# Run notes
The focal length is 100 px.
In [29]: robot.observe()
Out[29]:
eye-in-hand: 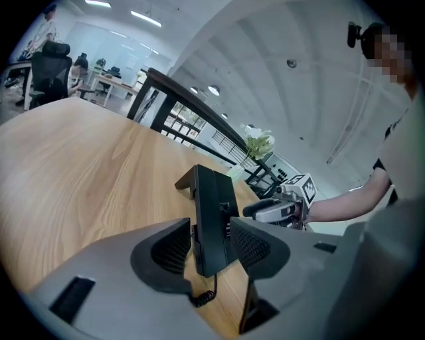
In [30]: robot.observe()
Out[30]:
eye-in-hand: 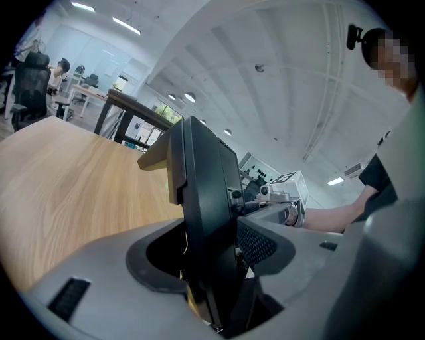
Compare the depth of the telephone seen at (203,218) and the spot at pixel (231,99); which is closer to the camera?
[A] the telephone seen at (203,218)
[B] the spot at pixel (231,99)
A

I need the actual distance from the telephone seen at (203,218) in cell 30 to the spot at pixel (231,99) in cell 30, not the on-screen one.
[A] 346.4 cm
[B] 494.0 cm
B

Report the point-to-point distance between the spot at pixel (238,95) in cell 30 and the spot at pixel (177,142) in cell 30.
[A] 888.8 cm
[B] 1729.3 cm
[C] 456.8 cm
C

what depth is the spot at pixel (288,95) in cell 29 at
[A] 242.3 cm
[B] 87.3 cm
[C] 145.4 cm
A

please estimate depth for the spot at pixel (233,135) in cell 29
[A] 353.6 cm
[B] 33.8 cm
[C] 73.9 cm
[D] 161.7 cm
C

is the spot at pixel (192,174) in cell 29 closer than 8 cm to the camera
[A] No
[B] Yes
A

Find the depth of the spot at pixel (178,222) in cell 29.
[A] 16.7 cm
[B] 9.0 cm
B

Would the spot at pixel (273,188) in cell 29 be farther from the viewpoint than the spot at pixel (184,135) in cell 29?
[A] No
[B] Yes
B

